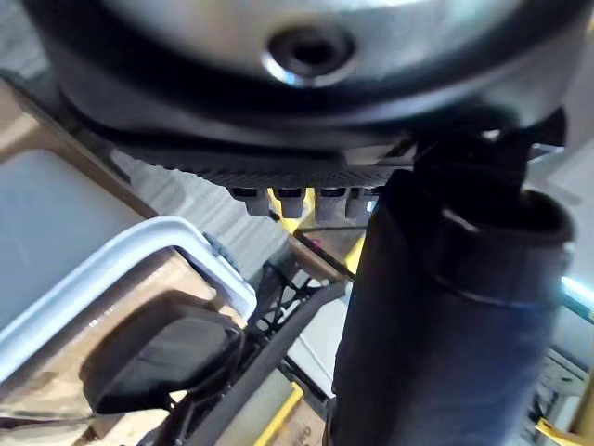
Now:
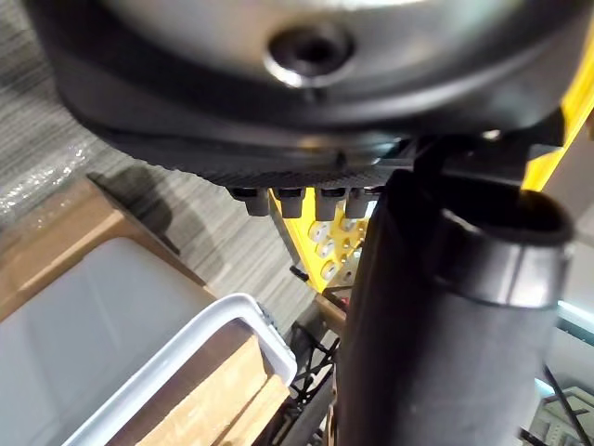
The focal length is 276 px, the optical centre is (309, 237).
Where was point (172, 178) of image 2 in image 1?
hidden
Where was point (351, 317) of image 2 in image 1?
on the gripper
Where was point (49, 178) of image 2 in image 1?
out of view
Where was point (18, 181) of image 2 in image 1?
out of view
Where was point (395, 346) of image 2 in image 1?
on the gripper
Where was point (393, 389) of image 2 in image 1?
on the gripper
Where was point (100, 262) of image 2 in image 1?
[8, 176]
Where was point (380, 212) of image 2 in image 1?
on the gripper
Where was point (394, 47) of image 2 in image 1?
moved
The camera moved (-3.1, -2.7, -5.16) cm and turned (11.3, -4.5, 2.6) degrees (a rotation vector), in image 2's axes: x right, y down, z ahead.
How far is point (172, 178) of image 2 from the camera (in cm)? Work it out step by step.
Same point in image 1: hidden, so can't triangulate
Depth by eye: about 72.9 cm
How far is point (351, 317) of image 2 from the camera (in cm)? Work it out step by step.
Same point in image 1: it moves with the camera, so can't triangulate
Depth by eye: about 7.7 cm
